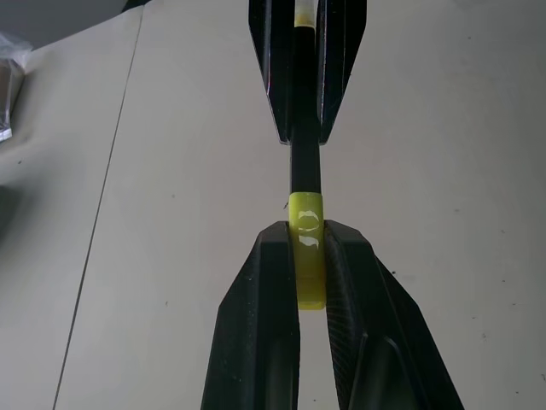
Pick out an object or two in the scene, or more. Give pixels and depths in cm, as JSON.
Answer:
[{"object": "yellow cap", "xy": [307, 256], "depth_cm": 9.0}]

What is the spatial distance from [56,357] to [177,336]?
0.295ft

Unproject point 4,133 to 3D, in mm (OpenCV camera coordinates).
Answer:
(-297, -81, 367)

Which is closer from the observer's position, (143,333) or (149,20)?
(143,333)

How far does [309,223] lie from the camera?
0.09 metres

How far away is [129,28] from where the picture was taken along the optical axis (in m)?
0.42

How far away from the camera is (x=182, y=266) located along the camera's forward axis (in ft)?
0.70

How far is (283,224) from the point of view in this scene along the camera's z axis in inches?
3.75

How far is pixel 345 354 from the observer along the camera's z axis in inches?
2.63

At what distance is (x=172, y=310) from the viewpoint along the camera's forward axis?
0.20 metres

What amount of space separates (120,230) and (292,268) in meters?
0.21

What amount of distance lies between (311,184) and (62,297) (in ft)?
0.73

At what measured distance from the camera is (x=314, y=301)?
0.287 ft

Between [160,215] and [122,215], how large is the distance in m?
0.04

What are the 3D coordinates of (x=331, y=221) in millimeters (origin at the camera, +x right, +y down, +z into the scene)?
(16, 4, 95)

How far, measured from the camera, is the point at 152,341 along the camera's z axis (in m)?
0.20

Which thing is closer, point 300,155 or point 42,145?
point 300,155

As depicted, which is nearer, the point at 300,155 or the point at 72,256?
the point at 300,155
